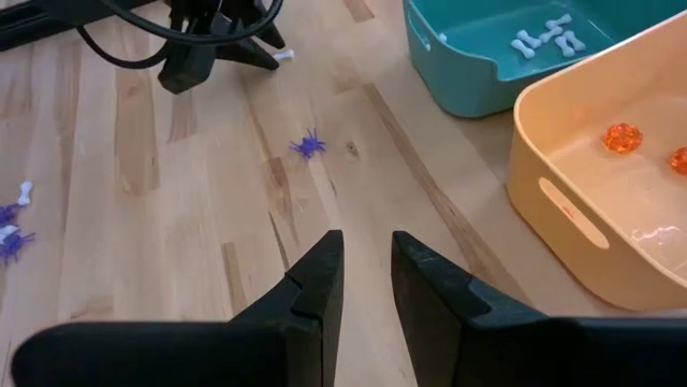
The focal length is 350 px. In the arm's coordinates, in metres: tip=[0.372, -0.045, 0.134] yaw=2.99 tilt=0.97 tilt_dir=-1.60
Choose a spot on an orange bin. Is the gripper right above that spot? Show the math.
Orange bin: at (575, 202)
Spot straight below the gripper: (395, 341)
Gap right in the image ~ 0.100 m
Gap up in the image ~ 0.049 m
Image right, in the arm's axes = (cos(yaw), sin(yaw)) = (cos(2.99), sin(2.99)) = (-0.989, 0.151)
Image up, in the arm's axes = (-sin(yaw), cos(yaw)) = (-0.151, -0.989)
Move = gap right * image right + gap up * image up = 0.100 * (-0.989, 0.151) + 0.049 * (-0.151, -0.989) = (-0.106, -0.033) m
New position = tip + move = (0.372, -0.045) + (-0.106, -0.033) = (0.266, -0.078) m
Length of the move = sqrt((-0.106)**2 + (-0.033)**2) = 0.111 m
Lined up (within 0.02 m)? 0.111 >= 0.02, so no
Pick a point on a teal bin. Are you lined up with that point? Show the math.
Teal bin: at (473, 69)
Spot straight below the gripper: (395, 341)
Gap right in the image ~ 0.073 m
Gap up in the image ~ 0.160 m
Image right, in the arm's axes = (cos(yaw), sin(yaw)) = (cos(2.99), sin(2.99)) = (-0.989, 0.151)
Image up, in the arm's axes = (-sin(yaw), cos(yaw)) = (-0.151, -0.989)
Move = gap right * image right + gap up * image up = 0.073 * (-0.989, 0.151) + 0.160 * (-0.151, -0.989) = (-0.096, -0.147) m
New position = tip + move = (0.372, -0.045) + (-0.096, -0.147) = (0.276, -0.192) m
Length of the move = sqrt((-0.096)**2 + (-0.147)**2) = 0.176 m
Lined up (within 0.02 m)? 0.176 >= 0.02, so no
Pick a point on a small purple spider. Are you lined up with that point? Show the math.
Small purple spider: at (311, 145)
Spot straight below the gripper: (395, 341)
Gap right in the image ~ -0.058 m
Gap up in the image ~ 0.164 m
Image right, in the arm's axes = (cos(yaw), sin(yaw)) = (cos(2.99), sin(2.99)) = (-0.989, 0.151)
Image up, in the arm's axes = (-sin(yaw), cos(yaw)) = (-0.151, -0.989)
Move = gap right * image right + gap up * image up = -0.058 * (-0.989, 0.151) + 0.164 * (-0.151, -0.989) = (0.033, -0.171) m
New position = tip + move = (0.372, -0.045) + (0.033, -0.171) = (0.405, -0.216) m
Length of the move = sqrt(0.033**2 + (-0.171)**2) = 0.174 m
Lined up (within 0.02 m)? 0.174 >= 0.02, so no
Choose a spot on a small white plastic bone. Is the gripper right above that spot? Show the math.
Small white plastic bone: at (528, 53)
Spot straight below the gripper: (395, 341)
Gap right in the image ~ 0.147 m
Gap up in the image ~ 0.243 m
Image right, in the arm's axes = (cos(yaw), sin(yaw)) = (cos(2.99), sin(2.99)) = (-0.989, 0.151)
Image up, in the arm's axes = (-sin(yaw), cos(yaw)) = (-0.151, -0.989)
Move = gap right * image right + gap up * image up = 0.147 * (-0.989, 0.151) + 0.243 * (-0.151, -0.989) = (-0.182, -0.218) m
New position = tip + move = (0.372, -0.045) + (-0.182, -0.218) = (0.190, -0.263) m
Length of the move = sqrt((-0.182)**2 + (-0.218)**2) = 0.284 m
Lined up (within 0.02 m)? 0.284 >= 0.02, so no
